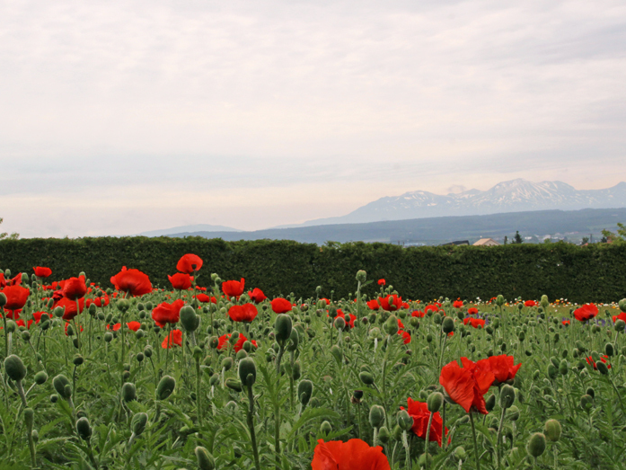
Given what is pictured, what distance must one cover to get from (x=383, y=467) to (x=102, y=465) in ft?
3.47

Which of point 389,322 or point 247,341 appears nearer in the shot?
point 389,322

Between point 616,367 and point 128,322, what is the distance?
11.0 feet

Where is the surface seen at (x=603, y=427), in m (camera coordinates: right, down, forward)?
(1.25, 0.83, 2.21)

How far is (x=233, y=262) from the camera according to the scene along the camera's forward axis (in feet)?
48.3

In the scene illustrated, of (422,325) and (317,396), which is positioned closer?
(317,396)

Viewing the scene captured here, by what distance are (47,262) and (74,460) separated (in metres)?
15.1

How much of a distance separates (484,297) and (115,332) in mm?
14583

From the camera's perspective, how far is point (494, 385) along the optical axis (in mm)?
1733

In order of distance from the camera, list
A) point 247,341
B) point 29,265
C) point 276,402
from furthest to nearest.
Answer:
1. point 29,265
2. point 247,341
3. point 276,402

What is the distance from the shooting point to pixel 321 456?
90cm

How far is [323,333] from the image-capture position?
3.66 metres

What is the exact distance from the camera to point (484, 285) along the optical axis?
1610cm

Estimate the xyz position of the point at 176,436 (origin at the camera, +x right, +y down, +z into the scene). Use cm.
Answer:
(-60, 89, 212)

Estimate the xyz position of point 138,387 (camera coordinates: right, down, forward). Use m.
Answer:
(-0.83, 0.73, 2.27)

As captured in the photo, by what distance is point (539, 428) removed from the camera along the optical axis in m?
2.15

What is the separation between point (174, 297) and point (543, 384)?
3873 mm

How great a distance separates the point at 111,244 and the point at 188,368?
13515 millimetres

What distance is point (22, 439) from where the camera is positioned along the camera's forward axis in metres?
1.73

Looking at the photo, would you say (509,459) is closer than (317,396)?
Yes

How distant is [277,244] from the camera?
1476 cm

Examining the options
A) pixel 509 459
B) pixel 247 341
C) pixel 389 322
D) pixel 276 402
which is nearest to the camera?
pixel 276 402

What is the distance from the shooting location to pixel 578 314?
12.9ft
